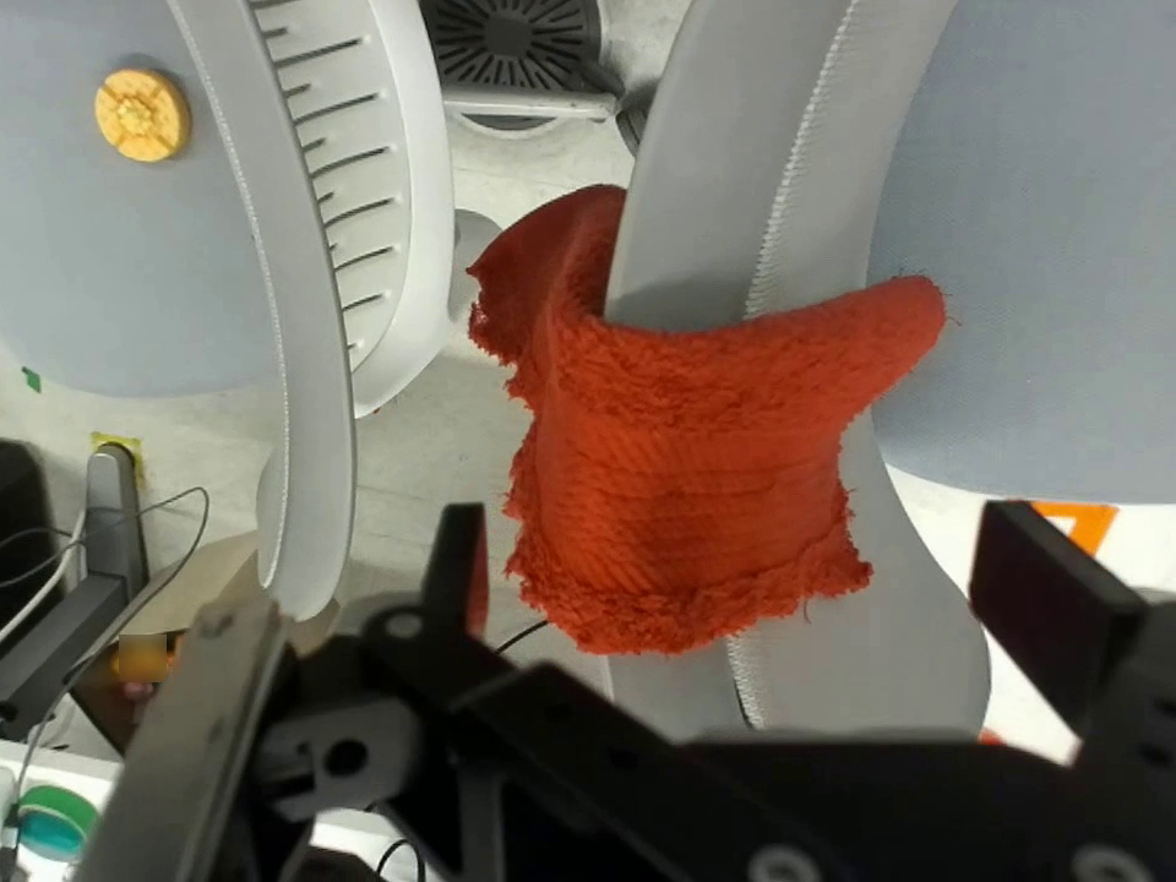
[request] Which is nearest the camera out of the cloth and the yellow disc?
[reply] That would be the cloth.
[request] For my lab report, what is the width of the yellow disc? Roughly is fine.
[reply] Around 8 cm across.
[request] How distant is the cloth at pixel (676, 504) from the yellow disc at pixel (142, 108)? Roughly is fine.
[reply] Close to 68 cm.
